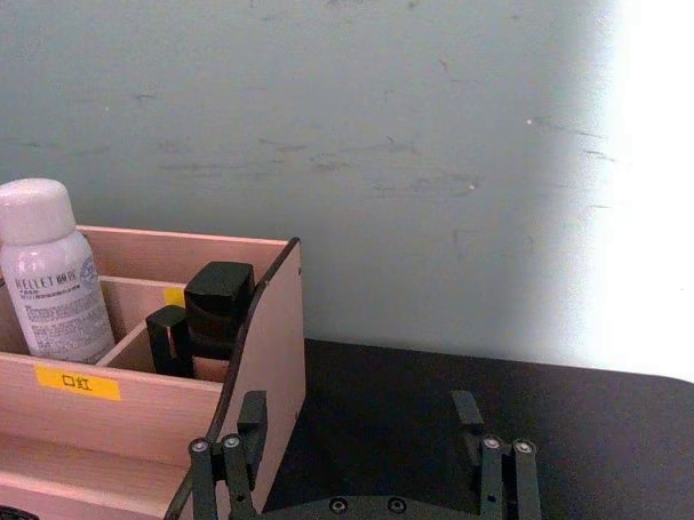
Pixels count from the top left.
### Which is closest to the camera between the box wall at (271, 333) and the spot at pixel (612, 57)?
The box wall at (271, 333).

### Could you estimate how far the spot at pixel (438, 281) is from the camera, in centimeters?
40.6 cm.

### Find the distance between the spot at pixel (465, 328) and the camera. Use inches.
16.6 in.

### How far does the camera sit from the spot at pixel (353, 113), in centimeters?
35.8 cm.

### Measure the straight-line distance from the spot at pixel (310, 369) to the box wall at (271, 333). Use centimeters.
14.0 cm.

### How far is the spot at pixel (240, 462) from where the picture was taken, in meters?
0.128 m.

